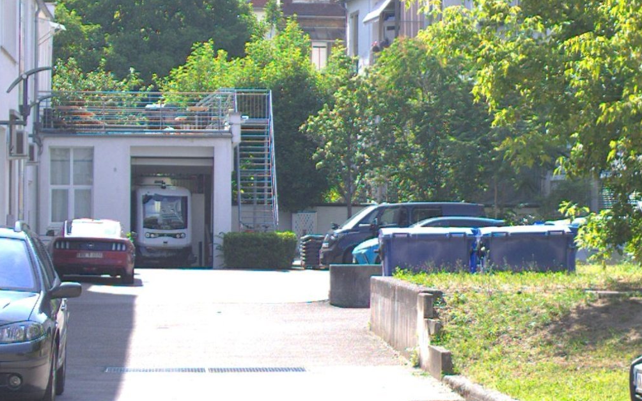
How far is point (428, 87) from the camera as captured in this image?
2817 inches

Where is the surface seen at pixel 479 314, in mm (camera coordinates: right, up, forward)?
(1604, -1153, 22202)

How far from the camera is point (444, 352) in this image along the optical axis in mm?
22539

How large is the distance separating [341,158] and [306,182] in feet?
15.3

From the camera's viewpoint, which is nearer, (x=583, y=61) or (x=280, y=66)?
(x=583, y=61)

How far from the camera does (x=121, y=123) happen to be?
75449 millimetres

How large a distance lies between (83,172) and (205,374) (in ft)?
143

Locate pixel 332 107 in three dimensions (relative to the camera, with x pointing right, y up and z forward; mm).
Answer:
(399, 3181, 75806)

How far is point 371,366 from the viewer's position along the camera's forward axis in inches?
898

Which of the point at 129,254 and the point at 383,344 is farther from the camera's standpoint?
the point at 129,254

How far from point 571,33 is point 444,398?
22.8 ft

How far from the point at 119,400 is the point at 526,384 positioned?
3.44 m

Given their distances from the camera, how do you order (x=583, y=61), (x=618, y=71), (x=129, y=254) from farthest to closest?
(x=129, y=254)
(x=583, y=61)
(x=618, y=71)

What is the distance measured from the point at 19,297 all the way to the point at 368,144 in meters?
55.9

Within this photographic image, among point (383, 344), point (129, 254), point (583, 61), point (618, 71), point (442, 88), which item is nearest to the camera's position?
point (618, 71)

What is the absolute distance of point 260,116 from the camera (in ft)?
212

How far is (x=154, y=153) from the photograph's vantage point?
2566 inches

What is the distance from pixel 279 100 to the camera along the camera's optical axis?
7563 cm

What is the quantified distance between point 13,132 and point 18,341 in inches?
1001

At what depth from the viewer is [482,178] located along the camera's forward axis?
7087cm

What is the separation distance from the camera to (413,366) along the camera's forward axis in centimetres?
2283

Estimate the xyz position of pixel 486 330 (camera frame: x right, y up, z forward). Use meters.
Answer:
(1.66, -1.29, 21.94)

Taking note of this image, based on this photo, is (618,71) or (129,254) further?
(129,254)
